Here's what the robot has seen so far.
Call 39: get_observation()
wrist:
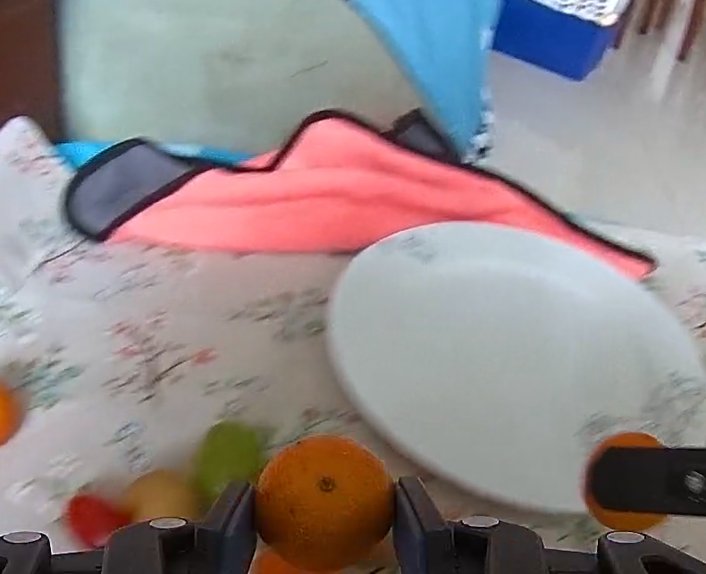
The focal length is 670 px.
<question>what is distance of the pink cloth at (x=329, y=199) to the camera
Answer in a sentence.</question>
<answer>From the viewpoint of this photo, the pink cloth at (x=329, y=199) is 39.0 cm away.</answer>
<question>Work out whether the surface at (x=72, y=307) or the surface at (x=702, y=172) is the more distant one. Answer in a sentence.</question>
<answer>Checking the surface at (x=72, y=307) against the surface at (x=702, y=172), the farther from the camera turns out to be the surface at (x=702, y=172).</answer>
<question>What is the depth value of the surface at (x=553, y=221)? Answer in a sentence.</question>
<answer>The z-distance from the camera to the surface at (x=553, y=221) is 41.8 cm.</answer>
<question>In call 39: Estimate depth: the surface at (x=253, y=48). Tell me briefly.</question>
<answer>The surface at (x=253, y=48) is at a depth of 44.4 cm.</answer>
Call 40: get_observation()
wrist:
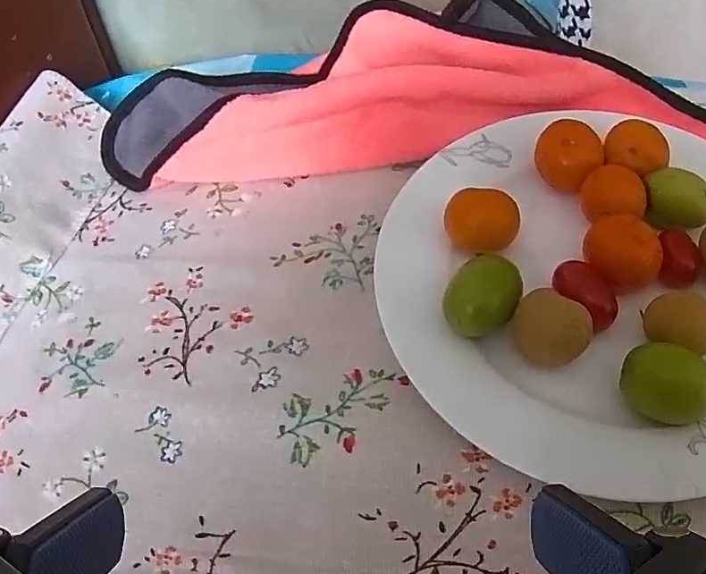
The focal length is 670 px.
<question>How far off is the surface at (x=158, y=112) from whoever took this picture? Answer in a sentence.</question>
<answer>The z-distance from the camera to the surface at (x=158, y=112) is 35.3 cm.</answer>
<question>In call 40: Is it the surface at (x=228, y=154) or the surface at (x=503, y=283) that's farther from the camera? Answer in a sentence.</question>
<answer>Of the two, the surface at (x=228, y=154) and the surface at (x=503, y=283), the farther is the surface at (x=228, y=154).</answer>
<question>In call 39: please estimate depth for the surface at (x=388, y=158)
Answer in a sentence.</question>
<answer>The surface at (x=388, y=158) appears at a camera distance of 40.5 cm.</answer>
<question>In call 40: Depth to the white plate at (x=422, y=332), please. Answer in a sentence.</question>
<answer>The range from the camera to the white plate at (x=422, y=332) is 25.3 cm.</answer>
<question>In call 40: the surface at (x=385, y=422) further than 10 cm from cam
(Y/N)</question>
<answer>Y</answer>
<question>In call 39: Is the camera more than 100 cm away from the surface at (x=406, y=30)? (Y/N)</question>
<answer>N</answer>
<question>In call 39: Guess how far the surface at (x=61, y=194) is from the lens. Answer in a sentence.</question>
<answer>By my estimate, the surface at (x=61, y=194) is 38.4 cm from the camera.</answer>
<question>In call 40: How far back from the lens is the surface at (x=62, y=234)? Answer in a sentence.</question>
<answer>The surface at (x=62, y=234) lies at roughly 33.5 cm from the camera.</answer>
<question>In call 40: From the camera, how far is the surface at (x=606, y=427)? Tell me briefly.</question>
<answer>The surface at (x=606, y=427) sits 22.4 cm from the camera.</answer>
